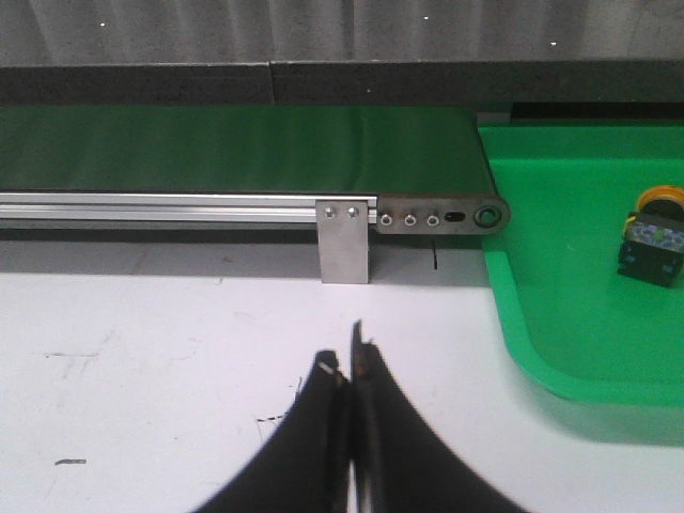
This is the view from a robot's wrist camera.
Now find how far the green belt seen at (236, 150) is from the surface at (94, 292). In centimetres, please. The direct distance between the surface at (94, 292) and the green belt seen at (236, 150) works out to 14.2 centimetres.
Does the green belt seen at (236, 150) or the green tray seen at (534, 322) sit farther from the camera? From the camera's viewpoint, the farther of the green belt seen at (236, 150) and the green tray seen at (534, 322) is the green belt.
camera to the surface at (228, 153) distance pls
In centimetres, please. In this image, the depth of the surface at (228, 153) is roughly 38.5 centimetres.
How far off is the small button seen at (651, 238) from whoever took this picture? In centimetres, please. From where the picture was taken, the small button seen at (651, 238) is about 34.5 centimetres away.
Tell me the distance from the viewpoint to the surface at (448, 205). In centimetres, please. Measured from the camera, the surface at (448, 205) is 32.4 centimetres away.
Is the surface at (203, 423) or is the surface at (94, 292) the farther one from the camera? Between the surface at (94, 292) and the surface at (203, 423), the one that lies farther from the camera is the surface at (94, 292).
